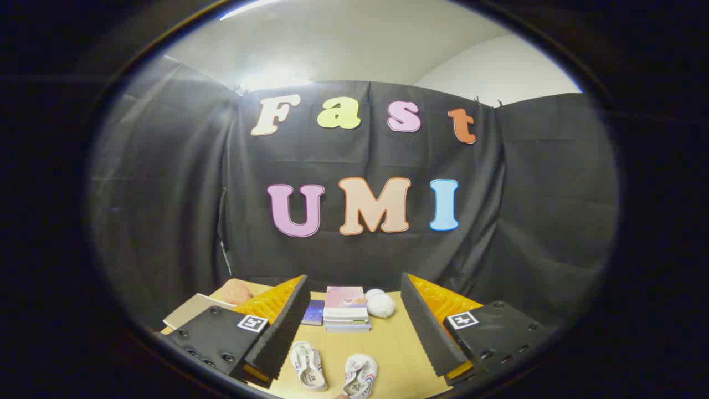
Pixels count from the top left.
Q1. Compute the depth of the surface at <389, 173> in camera coordinates. Report lengths in centimeters. Round it.
A1. 90 cm

Q2. Tell me the distance from the viewpoint to the surface at <262, 218>. Report lengths in centimeters. Round it.
A2. 89 cm

Q3. What is the Euclidean distance between the surface at <406, 110> and the surface at <348, 127> in centimeters? Round it.
A3. 37 cm

Q4. Does the surface at <224, 219> lie beyond 40 cm of the camera?
A4. yes

Q5. What's the spatial distance between the surface at <482, 267> and the surface at <373, 223> in centimeters? Round it.
A5. 82 cm

Q6. what depth is the surface at <348, 127> at
Report lengths in centimeters. Round it.
A6. 89 cm

